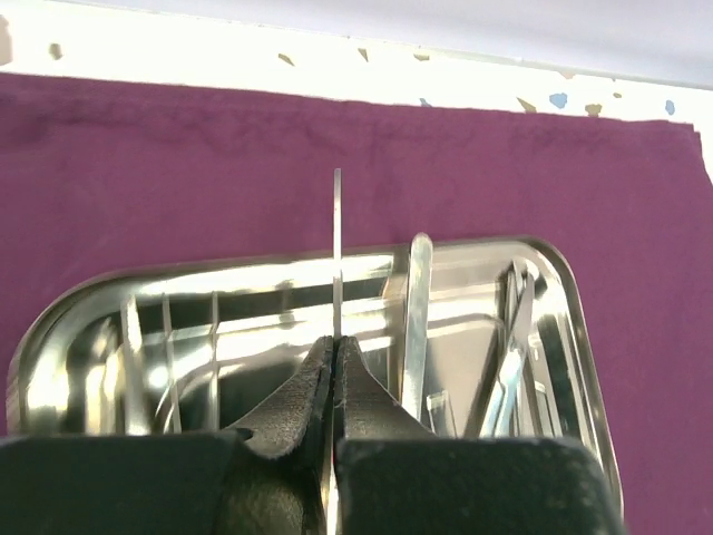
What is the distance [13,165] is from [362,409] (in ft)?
0.49

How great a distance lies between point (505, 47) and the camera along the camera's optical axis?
26.1cm

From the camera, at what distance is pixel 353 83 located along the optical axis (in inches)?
8.44

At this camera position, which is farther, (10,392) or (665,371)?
(665,371)

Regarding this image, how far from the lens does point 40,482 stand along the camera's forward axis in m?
0.03

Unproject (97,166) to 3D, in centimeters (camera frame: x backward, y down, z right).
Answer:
(-15.8, -3.9, -9.8)

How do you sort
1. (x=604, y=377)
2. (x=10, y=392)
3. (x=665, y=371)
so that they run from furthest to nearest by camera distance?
1. (x=665, y=371)
2. (x=604, y=377)
3. (x=10, y=392)

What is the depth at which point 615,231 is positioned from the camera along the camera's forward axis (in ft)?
0.88

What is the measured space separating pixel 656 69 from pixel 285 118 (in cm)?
30.2

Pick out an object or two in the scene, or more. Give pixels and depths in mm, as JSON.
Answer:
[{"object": "thin probe", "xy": [337, 240], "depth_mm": 186}]

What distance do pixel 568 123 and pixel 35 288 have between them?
11.13 inches

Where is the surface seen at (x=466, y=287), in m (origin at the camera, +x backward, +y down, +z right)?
(-0.214, 0.008, 0.050)

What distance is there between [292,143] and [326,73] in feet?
0.15

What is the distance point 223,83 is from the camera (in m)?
0.19

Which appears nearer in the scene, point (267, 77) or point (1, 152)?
point (1, 152)

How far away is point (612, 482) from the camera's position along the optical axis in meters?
0.22

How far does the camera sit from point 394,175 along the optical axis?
209 mm

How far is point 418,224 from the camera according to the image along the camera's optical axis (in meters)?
0.21
